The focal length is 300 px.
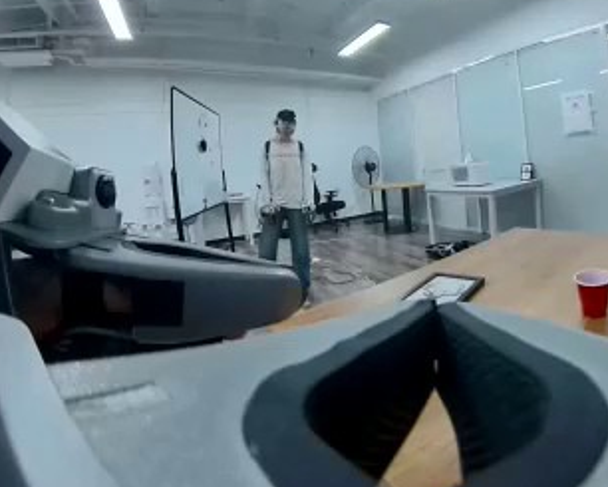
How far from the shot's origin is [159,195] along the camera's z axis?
4060mm

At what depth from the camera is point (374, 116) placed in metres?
5.697

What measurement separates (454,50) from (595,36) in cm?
215.7

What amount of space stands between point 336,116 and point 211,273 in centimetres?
592.4

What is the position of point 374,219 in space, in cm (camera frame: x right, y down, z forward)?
(132.3, -43.1, 578.4)

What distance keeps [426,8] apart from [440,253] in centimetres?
374.3

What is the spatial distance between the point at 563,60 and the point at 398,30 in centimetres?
323.8

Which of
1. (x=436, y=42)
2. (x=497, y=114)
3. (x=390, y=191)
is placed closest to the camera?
(x=497, y=114)

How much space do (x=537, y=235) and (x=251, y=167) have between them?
16.020ft

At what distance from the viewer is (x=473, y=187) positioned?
9.142 feet

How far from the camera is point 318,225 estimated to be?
5.870 meters

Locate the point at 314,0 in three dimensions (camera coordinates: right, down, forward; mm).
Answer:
(-130, -3560, 3732)

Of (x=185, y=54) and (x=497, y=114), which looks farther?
(x=185, y=54)

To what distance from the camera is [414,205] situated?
491.9cm

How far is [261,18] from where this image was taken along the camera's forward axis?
14.252ft

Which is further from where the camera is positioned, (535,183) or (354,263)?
(354,263)

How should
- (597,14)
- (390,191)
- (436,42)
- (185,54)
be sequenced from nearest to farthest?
(597,14)
(436,42)
(185,54)
(390,191)

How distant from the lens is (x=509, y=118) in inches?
112.20

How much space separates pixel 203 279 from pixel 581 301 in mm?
626

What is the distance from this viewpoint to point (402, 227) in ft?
16.234

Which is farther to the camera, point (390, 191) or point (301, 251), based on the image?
point (390, 191)

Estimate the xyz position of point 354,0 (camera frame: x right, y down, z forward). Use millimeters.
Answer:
(476, -3572, 3593)

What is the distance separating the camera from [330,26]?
440.9 cm
